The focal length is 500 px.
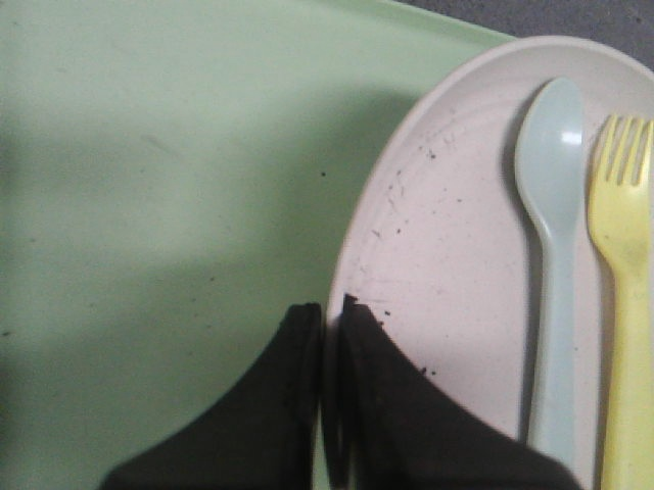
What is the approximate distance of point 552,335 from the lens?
6.83 inches

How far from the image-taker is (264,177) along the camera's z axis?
210 millimetres

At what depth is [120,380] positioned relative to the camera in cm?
16.4

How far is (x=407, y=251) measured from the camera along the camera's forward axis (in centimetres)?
15.0

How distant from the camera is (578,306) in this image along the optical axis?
7.27 inches

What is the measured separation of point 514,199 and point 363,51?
122mm

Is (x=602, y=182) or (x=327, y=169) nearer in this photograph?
(x=602, y=182)

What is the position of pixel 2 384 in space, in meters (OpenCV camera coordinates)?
(-0.095, 0.047, 0.148)

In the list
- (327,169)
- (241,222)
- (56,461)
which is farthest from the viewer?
(327,169)

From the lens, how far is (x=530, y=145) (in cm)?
17.4

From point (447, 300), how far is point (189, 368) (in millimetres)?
92

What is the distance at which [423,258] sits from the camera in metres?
0.153

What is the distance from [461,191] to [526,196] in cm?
2.7

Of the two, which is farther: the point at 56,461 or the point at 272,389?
the point at 56,461

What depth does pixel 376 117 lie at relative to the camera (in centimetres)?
24.6

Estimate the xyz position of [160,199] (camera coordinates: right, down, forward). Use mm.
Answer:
(-62, -8, 186)

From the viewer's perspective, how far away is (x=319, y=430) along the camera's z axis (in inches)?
4.68

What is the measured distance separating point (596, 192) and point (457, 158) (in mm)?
65

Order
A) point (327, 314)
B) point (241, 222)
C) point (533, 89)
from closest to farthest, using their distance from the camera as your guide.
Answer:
point (327, 314) < point (533, 89) < point (241, 222)

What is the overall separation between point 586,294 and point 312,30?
0.169m

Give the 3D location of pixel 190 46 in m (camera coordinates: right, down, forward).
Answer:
(-0.057, -0.073, 0.210)
